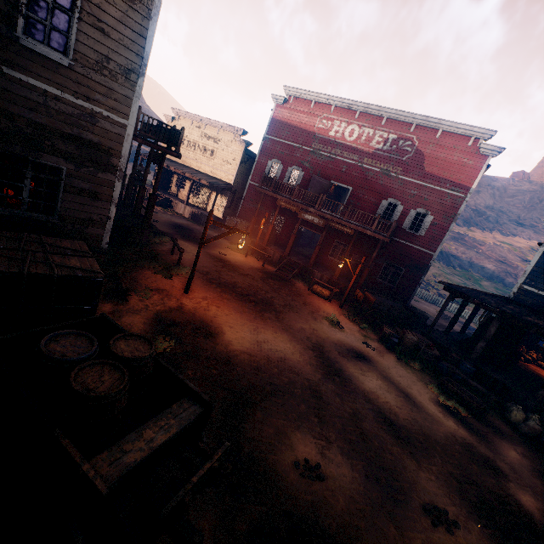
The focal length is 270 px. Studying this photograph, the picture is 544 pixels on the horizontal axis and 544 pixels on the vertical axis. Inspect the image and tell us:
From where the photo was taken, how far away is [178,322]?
859 cm

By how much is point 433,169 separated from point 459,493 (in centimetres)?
1793

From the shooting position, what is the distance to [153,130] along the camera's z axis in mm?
14875

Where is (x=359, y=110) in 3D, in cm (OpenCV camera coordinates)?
(637, -1166, 1969)

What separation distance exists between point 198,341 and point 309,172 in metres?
17.8

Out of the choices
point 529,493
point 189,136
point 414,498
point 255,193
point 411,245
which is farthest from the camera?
point 189,136

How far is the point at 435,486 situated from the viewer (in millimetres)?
6246

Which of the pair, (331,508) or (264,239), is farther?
(264,239)

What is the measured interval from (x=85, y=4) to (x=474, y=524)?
14.2 meters

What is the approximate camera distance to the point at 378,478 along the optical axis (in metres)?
5.88

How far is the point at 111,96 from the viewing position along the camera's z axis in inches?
282

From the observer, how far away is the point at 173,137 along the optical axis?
40.5 ft

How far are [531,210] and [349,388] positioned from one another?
7853 centimetres

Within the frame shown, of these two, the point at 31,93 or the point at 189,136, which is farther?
the point at 189,136

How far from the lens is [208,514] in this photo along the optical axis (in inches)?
161

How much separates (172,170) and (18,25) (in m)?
23.2

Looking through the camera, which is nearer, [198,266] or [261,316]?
[261,316]

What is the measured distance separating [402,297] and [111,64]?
19671 millimetres

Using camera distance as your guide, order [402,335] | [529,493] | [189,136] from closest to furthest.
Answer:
1. [529,493]
2. [402,335]
3. [189,136]

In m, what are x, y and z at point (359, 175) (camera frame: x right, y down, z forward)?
(6.45, -7.14, 20.12)

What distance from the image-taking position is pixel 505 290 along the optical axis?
41094 mm

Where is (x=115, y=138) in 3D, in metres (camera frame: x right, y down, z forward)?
(-4.38, -3.74, 7.60)

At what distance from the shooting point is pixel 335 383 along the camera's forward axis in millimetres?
8648
